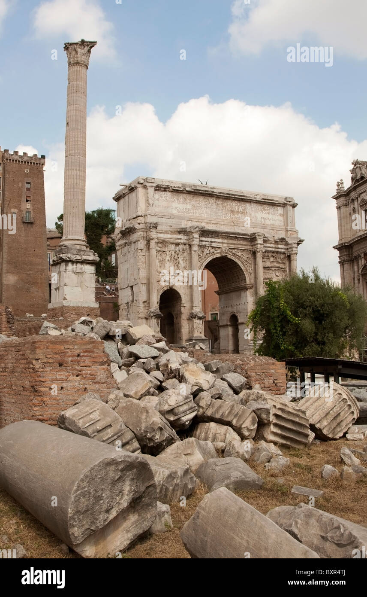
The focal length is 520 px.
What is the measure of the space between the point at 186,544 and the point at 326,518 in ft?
3.28

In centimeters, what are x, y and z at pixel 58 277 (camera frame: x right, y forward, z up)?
(-326, 1359, 54)

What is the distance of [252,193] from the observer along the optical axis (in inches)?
1056

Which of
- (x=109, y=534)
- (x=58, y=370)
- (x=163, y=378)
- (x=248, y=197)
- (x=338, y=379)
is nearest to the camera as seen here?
(x=109, y=534)

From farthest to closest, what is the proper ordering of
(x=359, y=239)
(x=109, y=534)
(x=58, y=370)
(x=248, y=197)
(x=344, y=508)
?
(x=359, y=239) > (x=248, y=197) > (x=58, y=370) > (x=344, y=508) > (x=109, y=534)

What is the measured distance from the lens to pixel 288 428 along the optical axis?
7270 mm

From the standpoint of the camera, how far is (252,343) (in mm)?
24484

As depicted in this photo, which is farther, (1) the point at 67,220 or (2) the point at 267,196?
(2) the point at 267,196

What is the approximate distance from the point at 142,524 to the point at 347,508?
2002 mm

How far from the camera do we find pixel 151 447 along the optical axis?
229 inches

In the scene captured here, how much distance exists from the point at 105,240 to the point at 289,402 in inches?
1877

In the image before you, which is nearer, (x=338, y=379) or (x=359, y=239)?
(x=338, y=379)

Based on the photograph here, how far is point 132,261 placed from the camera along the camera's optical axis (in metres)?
24.5

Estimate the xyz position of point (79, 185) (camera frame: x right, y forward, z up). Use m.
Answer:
(-2.96, 14.80, 3.20)

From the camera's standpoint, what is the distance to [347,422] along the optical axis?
813 centimetres

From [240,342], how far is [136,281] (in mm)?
6418

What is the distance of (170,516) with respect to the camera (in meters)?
4.64

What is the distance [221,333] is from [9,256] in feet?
64.8

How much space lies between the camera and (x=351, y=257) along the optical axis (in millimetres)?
33594

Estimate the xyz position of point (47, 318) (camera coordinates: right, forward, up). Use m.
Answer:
(-3.60, 13.73, -0.52)

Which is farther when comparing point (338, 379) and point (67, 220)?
point (67, 220)

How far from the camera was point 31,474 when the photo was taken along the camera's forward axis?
4285 millimetres

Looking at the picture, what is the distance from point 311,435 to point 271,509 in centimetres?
305
